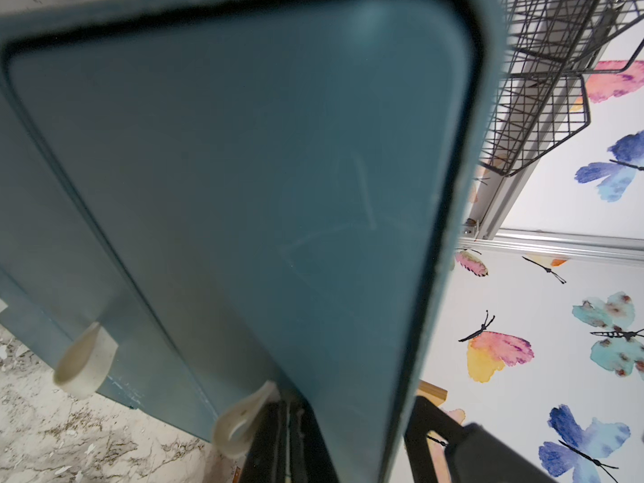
1. What's the camera depth reading for the spot at pixel (154, 357) (mm)? Leave out the unit.
107
2. What distance separates the spot at pixel (536, 370) from the camera (mm)? Leave out the unit.
573
3. Compute the depth of the spot at pixel (85, 208) in camera coordinates. [mm] Leave out the unit.
58
4. Given 990 mm, is the spot at pixel (638, 420) nearer the camera than that?
yes
5. Does the spot at pixel (615, 163) appear closer to the camera than the spot at pixel (379, 447) in this picture?
no
6. depth from camera for the spot at pixel (295, 444)
[mm] Leave out the unit.
76
